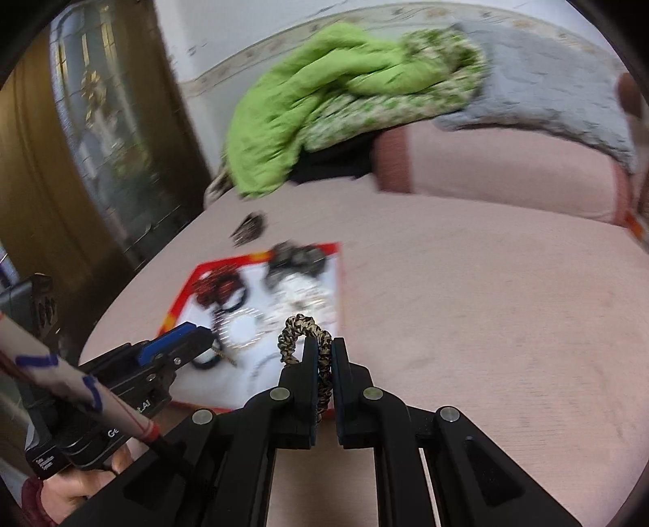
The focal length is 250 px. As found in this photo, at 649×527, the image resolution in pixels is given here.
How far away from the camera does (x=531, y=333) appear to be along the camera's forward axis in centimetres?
22.0

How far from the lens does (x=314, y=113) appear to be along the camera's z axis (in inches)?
23.67

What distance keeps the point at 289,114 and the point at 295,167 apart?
0.167 m

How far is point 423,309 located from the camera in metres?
0.295

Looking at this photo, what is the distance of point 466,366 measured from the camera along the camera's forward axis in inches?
8.79

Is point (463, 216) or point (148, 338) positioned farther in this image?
point (463, 216)

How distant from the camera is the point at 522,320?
0.239m

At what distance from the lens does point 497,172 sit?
1.419 feet

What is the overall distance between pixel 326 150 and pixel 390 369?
59.9 cm

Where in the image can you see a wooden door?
(41, 170)

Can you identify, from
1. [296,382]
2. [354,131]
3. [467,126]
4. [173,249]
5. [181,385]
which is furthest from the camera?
[173,249]

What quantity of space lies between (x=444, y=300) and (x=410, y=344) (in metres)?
0.082

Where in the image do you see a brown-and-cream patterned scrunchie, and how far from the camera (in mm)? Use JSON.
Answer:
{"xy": [295, 329], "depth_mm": 144}

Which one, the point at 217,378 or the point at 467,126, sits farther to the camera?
the point at 467,126

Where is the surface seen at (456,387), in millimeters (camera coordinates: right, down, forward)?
(140, 110, 210)

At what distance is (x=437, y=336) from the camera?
26.1cm

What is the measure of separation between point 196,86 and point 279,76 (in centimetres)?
59.6

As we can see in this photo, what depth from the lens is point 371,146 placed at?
59.3 cm

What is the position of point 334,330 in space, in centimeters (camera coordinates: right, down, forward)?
(1.6, 6.1, 29.4)
